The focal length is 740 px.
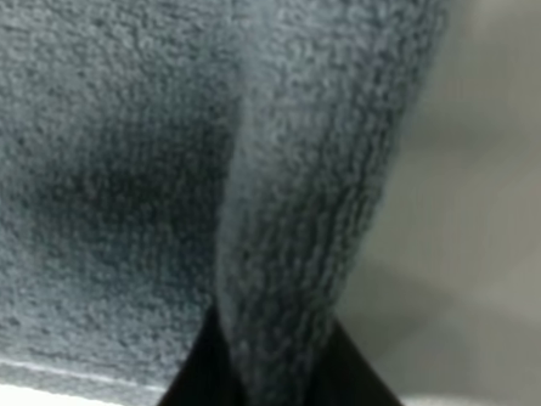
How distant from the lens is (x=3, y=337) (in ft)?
0.409

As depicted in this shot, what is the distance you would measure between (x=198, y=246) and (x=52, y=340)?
3.1 centimetres

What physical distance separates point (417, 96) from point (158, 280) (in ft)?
0.159

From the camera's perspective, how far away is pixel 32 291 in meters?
0.122

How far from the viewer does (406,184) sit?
0.107 m

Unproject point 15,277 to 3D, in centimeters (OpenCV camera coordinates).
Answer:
(-4.3, 1.2, 12.2)

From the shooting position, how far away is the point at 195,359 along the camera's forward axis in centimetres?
10.4

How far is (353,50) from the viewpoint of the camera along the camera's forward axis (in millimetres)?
101

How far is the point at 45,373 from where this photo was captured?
125 millimetres

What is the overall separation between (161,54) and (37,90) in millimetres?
21

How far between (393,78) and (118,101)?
0.041 m

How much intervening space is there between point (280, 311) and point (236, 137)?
0.026 m

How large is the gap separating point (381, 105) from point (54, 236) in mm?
56

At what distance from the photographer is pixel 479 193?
0.104 meters

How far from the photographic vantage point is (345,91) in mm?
102

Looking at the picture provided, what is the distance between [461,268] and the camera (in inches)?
4.18

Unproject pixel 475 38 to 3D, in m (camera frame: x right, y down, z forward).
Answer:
(0.028, -0.022, 0.102)

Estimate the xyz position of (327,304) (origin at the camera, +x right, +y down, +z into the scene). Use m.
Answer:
(0.008, 0.015, 0.108)
